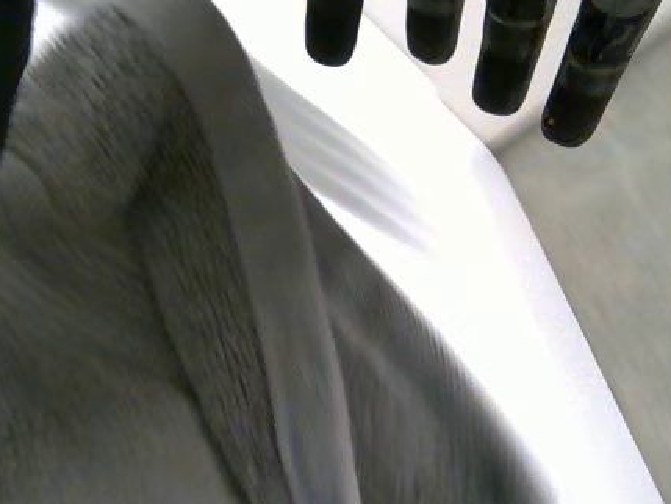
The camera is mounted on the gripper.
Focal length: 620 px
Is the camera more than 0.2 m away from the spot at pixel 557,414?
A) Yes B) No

A) Yes

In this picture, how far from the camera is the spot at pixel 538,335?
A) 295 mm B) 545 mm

B) 545 mm

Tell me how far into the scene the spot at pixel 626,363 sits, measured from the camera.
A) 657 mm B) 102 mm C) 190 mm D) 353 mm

A) 657 mm

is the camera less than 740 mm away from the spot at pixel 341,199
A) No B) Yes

B) Yes

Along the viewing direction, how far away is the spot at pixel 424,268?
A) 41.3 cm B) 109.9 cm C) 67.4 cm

A) 41.3 cm

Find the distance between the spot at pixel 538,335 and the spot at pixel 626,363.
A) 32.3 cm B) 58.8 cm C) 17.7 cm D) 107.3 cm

C) 17.7 cm

